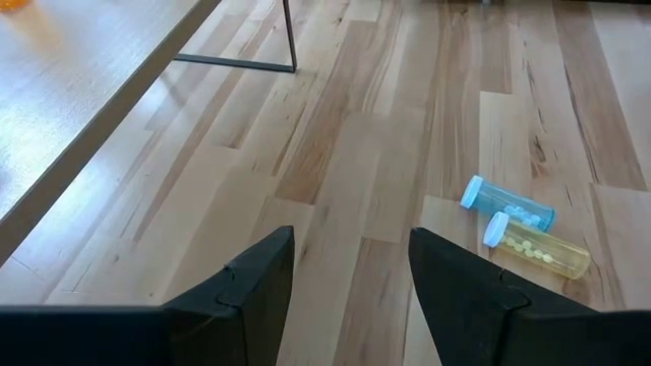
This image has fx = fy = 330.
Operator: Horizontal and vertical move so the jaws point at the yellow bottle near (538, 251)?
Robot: Move 14.4 cm to the right and 7.1 cm down.
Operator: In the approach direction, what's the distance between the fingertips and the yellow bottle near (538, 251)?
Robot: Estimated 11.2 cm.
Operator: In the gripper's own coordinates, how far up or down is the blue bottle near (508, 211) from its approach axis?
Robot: The up/down move of the end effector in its own frame that lines it up with the blue bottle near (508, 211) is 4.7 cm down.
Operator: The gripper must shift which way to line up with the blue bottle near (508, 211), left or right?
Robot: Right, that's it.
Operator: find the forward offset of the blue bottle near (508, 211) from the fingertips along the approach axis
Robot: Roughly 12.8 cm.
